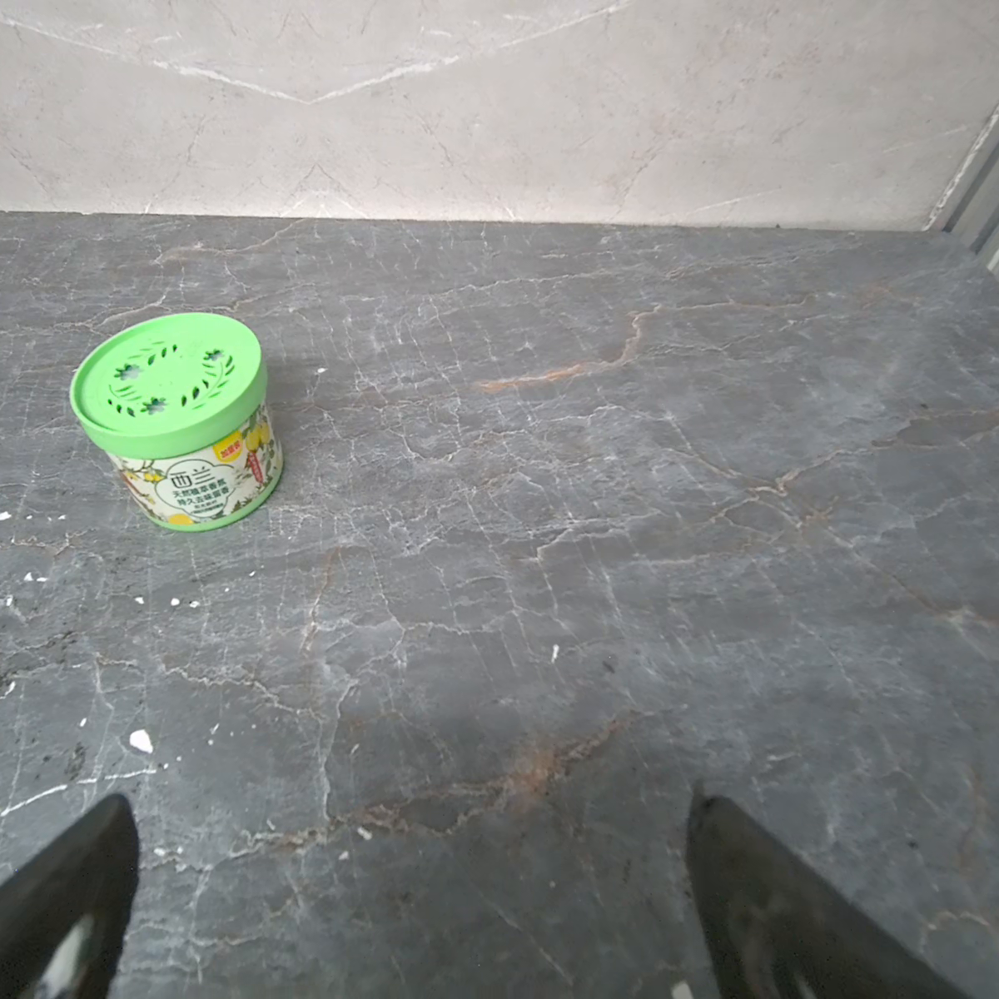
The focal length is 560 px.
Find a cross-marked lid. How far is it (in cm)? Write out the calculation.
Position in the image: (166, 386)
Opposite edges: (77, 416), (261, 355)
Apparent span = sqrt((261 - 77)**2 + (416 - 355)**2) = 194 px
Physical span ~ 6.6 cm
Distance from the camera = focal length * physical span / apparent span = 560 * 6.6 / 194 = 19.1 cm
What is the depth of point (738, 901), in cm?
8.6
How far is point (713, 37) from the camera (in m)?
0.34
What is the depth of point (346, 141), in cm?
39.4
